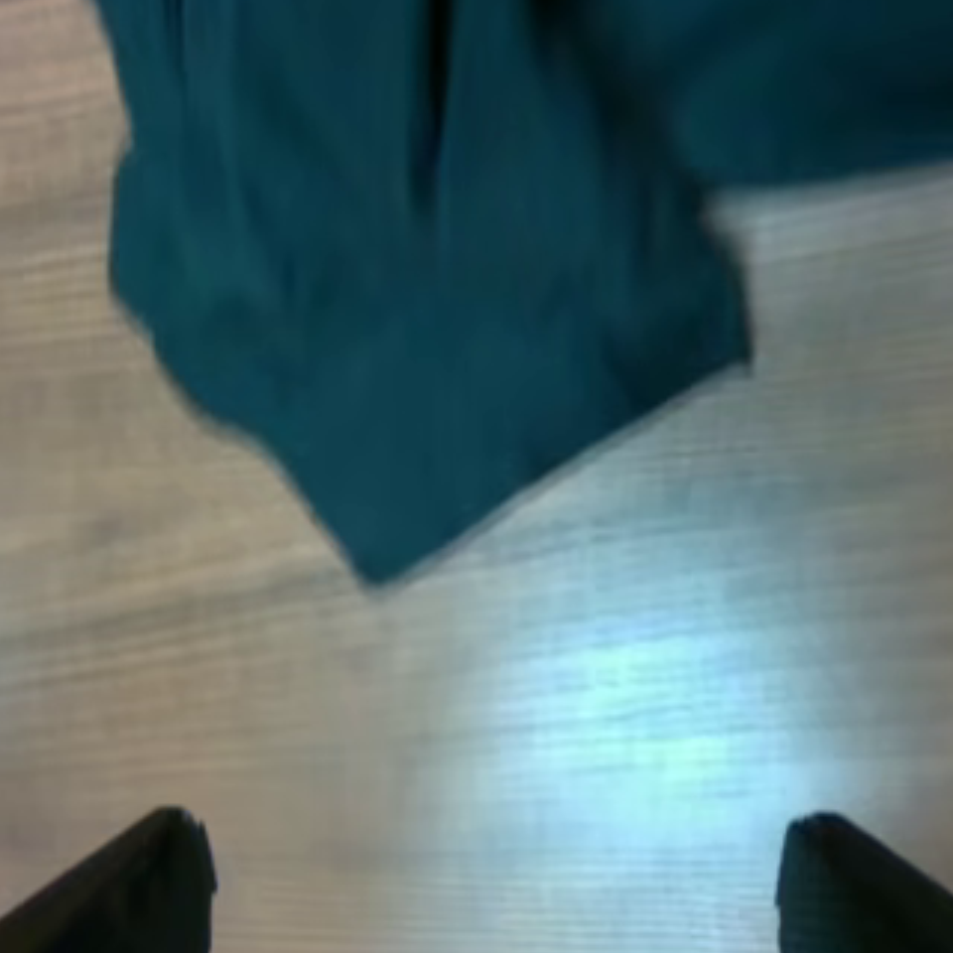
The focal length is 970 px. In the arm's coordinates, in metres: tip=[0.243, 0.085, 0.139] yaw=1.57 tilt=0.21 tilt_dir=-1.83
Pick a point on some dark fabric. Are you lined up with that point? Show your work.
Dark fabric: at (424, 278)
Going straight down, the gripper lands at: (623, 433)
Gap right in the image ≈ -0.048 m
Gap up in the image ≈ 0.035 m
Image right, in the arm's axes = (cos(yaw), sin(yaw)) = (cos(1.57), sin(1.57)) = (0.001, 1.000)
Image up, in the arm's axes = (-sin(yaw), cos(yaw)) = (-1.000, 0.001)
Move = gap right · image right + gap up · image up = -0.048 · (0.001, 1.000) + 0.035 · (-1.000, 0.001) = (-0.035, -0.048) m
Goal = tip + move = (0.243, 0.085) + (-0.035, -0.048) = (0.208, 0.037) m
Length of the move = √((-0.035)² + (-0.048)²) = 0.059 m
Lined up (within 0.02 m)? 0.059 ≥ 0.02, so no
